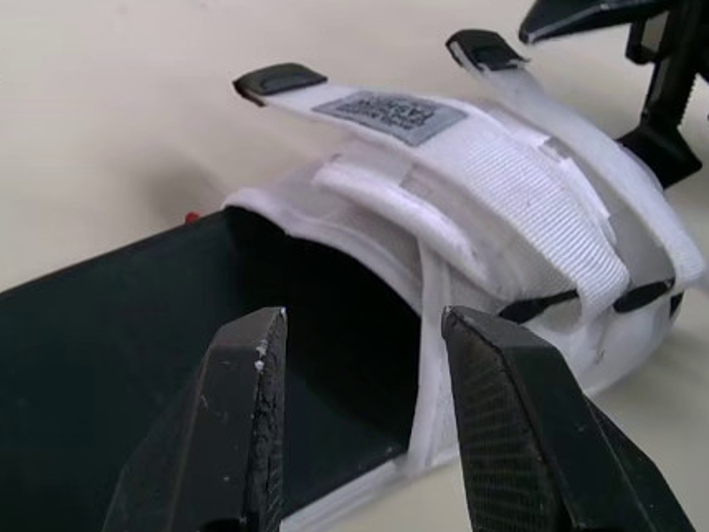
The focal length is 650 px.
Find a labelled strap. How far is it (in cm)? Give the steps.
Location: (480, 52)
Edges: (471, 30), (701, 276)
Apparent size = sqrt((701 - 471)^2 + (276 - 30)^2) = 337 px
Physical size ≈ 9.5 cm
Depth = focal length * physical size / apparent size = 650 * 9.5 / 337 = 18.3 cm
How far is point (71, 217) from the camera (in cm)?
19.0
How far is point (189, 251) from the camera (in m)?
0.18
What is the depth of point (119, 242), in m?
0.19
